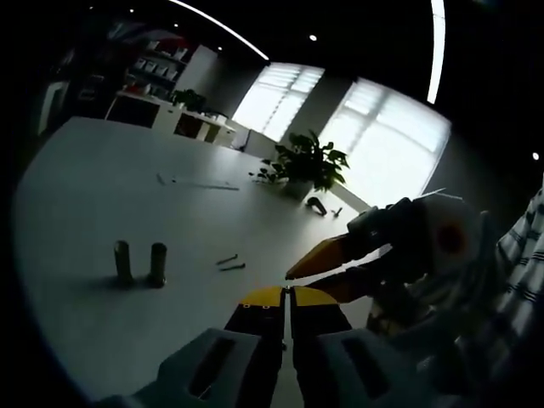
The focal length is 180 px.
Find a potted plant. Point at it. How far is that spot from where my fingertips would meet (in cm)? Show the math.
Where the fingertips would meet: pixel (289, 291), depth ≈ 11.6 cm
Potted plant: pixel (308, 165), depth ≈ 90.1 cm
Ahead = object depth - fingertip depth = 90.1 - 11.6 = 78.5 cm
Right of the fingertips ≈ 12.2 cm
Down from the fingertips ≈ -27.3 cm
Straight-line distance = √(ahead² + right² + down²) = √(78.5² + 12.2² + (-27.3)²) = 84.0 cm
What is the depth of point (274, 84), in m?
3.337
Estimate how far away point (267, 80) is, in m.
3.451
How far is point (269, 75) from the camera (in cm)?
341.6
